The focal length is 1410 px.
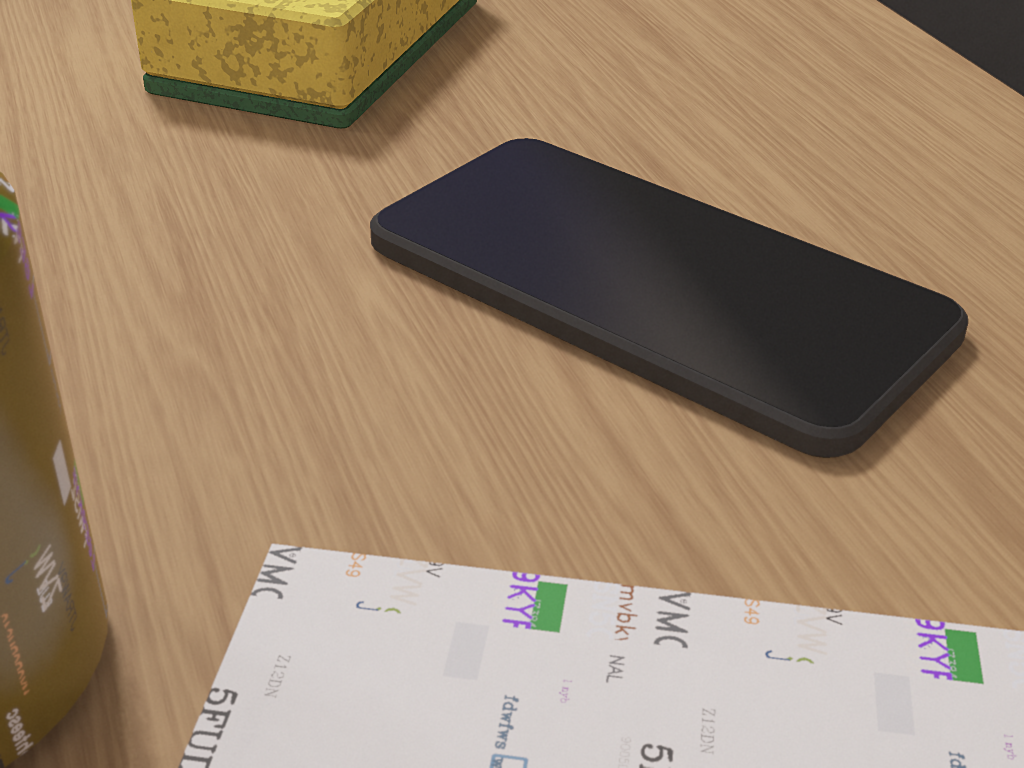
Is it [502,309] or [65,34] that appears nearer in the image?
[502,309]

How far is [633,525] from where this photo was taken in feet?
0.931

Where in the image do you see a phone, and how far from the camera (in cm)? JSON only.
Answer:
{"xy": [679, 292], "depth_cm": 33.8}

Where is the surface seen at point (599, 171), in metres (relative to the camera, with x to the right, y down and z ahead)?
(0.024, -0.058, 0.386)

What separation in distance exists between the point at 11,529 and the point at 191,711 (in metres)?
0.053

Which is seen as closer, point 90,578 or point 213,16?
point 90,578

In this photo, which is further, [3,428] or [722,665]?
[722,665]

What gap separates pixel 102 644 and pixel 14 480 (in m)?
0.051

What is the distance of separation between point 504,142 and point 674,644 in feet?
0.611

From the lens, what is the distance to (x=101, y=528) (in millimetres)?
281

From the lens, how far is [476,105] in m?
0.437

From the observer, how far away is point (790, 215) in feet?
1.263

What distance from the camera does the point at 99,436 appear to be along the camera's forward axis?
30.4cm

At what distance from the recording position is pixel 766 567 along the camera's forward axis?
27.5cm

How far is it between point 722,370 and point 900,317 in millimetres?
49

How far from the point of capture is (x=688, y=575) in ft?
0.895

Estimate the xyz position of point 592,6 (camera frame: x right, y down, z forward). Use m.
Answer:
(0.029, -0.134, 0.502)

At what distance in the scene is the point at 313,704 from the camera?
0.246 meters
